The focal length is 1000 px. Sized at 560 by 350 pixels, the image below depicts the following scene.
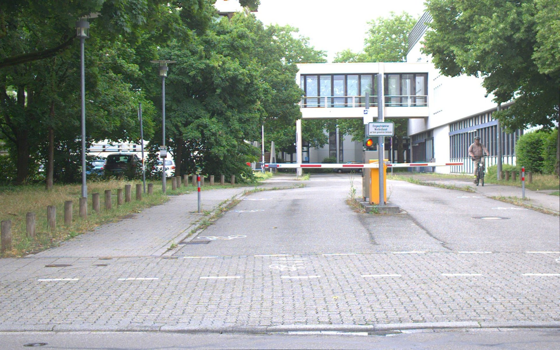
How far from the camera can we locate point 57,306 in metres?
10.7

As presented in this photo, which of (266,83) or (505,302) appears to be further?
(266,83)

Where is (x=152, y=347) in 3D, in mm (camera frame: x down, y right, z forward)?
(1481, -1069, 8481)

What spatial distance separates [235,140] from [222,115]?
176 centimetres

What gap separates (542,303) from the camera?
10.5m

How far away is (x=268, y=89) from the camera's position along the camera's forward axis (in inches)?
1749

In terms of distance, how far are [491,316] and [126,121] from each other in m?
30.3

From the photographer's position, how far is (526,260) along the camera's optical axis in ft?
45.9

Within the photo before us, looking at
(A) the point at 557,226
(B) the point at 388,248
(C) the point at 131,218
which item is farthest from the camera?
(C) the point at 131,218

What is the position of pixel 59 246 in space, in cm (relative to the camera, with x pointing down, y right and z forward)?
(121, -355, 1628)

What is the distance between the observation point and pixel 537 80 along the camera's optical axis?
3742 centimetres

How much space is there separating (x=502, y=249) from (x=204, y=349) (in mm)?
7946

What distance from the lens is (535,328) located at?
370 inches

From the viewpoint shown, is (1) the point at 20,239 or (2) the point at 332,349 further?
(1) the point at 20,239

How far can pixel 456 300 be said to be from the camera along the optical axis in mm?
10843

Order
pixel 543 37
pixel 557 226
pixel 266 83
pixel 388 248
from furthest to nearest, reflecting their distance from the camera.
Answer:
pixel 266 83 → pixel 543 37 → pixel 557 226 → pixel 388 248

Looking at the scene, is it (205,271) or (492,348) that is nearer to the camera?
(492,348)

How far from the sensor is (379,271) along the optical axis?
512 inches

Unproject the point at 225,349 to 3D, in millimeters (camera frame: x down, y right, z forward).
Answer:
(1463, -434, 8274)

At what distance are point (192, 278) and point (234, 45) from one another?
32.4 metres

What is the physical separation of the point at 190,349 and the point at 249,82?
34939 mm

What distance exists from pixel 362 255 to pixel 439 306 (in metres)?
4.38

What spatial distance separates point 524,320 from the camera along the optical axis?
32.2 ft
